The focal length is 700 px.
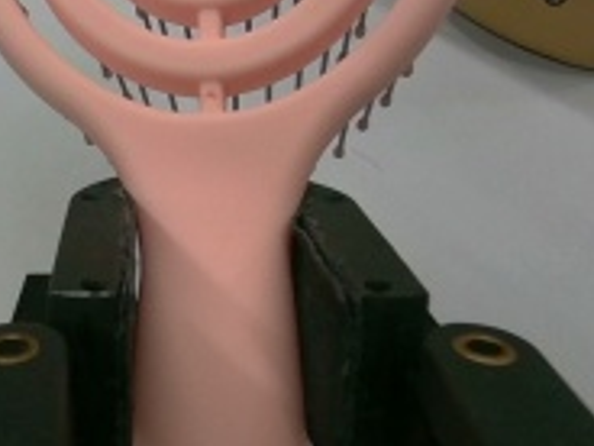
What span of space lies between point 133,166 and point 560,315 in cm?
15.5

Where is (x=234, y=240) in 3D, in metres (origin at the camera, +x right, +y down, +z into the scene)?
(-0.007, 0.002, 0.078)

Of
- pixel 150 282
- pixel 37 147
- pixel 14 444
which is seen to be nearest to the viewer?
pixel 14 444

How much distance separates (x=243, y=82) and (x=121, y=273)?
0.03 metres

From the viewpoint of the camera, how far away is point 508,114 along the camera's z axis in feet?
0.80

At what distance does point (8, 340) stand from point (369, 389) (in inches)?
1.30

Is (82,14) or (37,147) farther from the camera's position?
(37,147)

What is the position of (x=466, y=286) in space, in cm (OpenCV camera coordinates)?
(4.5, 1.7, 20.7)

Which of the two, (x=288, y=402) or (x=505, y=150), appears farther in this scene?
(x=505, y=150)

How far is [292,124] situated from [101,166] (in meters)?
0.16

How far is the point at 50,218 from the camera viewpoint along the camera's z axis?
8.35 inches

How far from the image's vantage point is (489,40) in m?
0.26

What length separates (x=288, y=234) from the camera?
8.1cm

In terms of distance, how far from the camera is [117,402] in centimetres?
6.3

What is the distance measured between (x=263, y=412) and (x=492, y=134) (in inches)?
7.16

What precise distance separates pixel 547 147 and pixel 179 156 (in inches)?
7.12

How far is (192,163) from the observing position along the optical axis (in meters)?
0.08

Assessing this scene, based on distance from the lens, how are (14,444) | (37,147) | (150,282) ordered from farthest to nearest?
1. (37,147)
2. (150,282)
3. (14,444)

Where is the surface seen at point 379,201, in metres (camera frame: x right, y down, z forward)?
(0.024, -0.007, 0.221)

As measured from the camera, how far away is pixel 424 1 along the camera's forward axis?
0.08 meters

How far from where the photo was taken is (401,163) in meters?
0.23

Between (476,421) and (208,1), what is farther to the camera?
(208,1)

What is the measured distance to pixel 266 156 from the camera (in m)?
0.08
